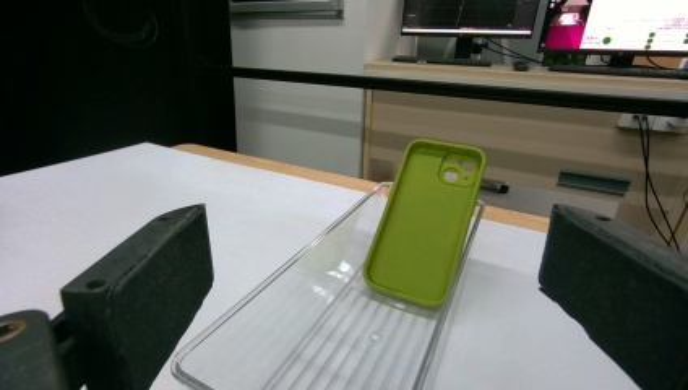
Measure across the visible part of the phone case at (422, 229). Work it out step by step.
Physical size ≈ 15.3 cm
Edges: (400, 298), (451, 144)
Size in pixels = √((451 - 400)² + (298 - 144)²) = 162 px
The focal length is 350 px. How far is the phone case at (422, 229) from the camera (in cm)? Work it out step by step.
Depth = focal length × physical size / size in pixels = 350 × 15.3 / 162 = 33.1 cm
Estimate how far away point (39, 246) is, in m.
0.356
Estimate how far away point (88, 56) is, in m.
1.282
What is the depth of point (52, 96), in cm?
120.4
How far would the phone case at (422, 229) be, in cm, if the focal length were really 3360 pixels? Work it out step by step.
Depth = focal length × physical size / size in pixels = 3360 × 15.3 / 162 = 317.3 cm
